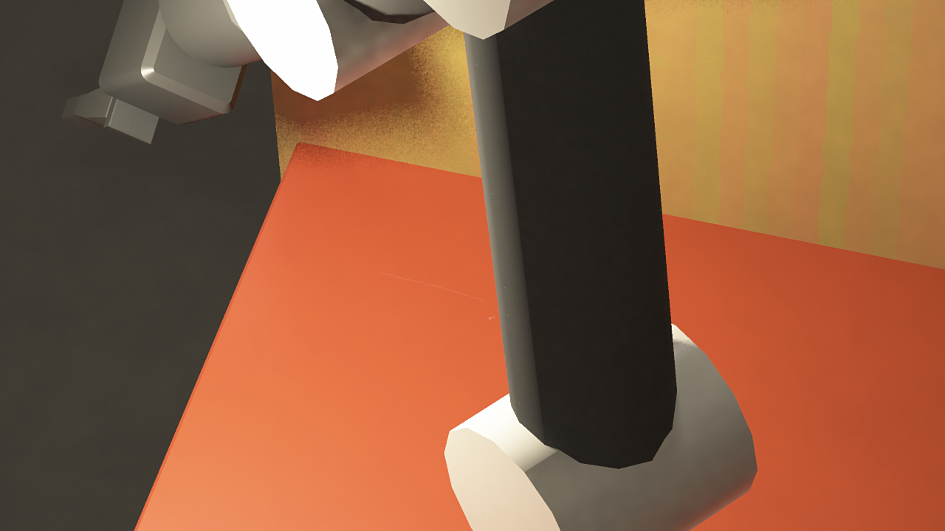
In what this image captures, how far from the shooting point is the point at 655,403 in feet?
5.254

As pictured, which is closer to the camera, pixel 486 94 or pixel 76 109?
pixel 486 94

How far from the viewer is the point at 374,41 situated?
1.618 metres

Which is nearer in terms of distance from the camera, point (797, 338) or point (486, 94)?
point (486, 94)

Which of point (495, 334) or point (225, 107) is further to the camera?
point (495, 334)

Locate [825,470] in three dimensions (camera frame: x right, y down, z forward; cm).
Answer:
(16.1, 9.4, 187.2)

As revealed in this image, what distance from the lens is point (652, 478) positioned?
1619 millimetres

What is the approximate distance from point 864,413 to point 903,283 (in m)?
0.081

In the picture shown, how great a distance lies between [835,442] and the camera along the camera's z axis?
6.176 feet

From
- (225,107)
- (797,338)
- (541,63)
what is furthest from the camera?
(797,338)

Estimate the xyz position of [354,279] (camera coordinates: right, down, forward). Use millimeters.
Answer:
(-56, 7, 1953)

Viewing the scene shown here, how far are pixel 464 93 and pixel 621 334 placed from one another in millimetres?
407

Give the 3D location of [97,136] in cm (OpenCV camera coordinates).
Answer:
(-26.9, -9.2, 293.7)

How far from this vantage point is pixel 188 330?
2.819 m

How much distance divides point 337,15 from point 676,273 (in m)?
0.393

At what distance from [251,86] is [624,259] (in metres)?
1.451

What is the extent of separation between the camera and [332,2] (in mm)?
1600

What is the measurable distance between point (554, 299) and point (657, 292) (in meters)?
0.045

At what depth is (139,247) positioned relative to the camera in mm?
2869

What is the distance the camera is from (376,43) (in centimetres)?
162.0

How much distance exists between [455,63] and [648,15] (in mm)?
110

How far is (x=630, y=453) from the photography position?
1.609m

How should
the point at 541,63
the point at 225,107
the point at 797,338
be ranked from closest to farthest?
the point at 541,63, the point at 225,107, the point at 797,338
